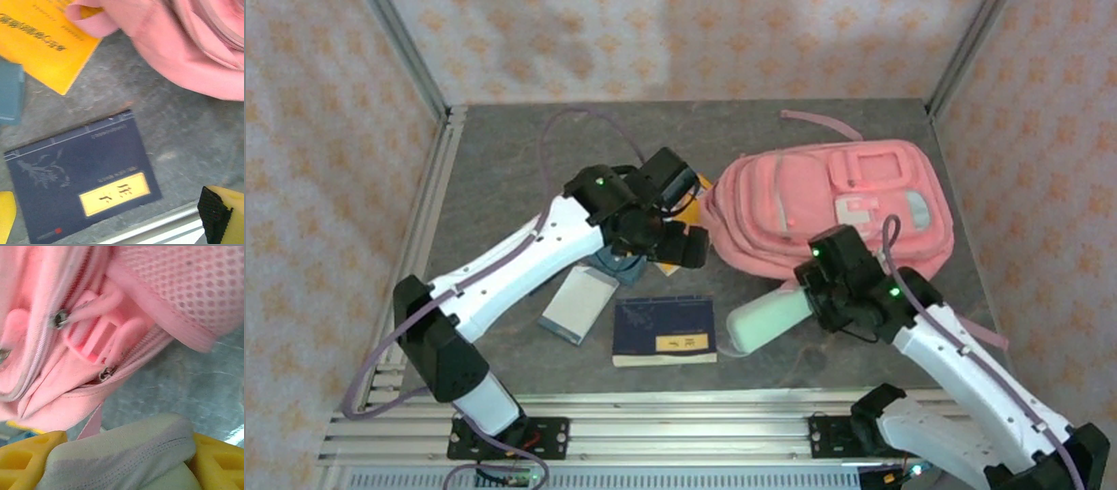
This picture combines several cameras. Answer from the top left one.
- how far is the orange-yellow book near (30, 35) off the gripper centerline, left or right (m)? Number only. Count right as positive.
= -0.095
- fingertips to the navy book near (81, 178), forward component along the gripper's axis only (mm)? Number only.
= 142
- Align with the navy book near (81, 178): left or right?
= left
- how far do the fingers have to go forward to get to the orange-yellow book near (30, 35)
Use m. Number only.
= 0.196
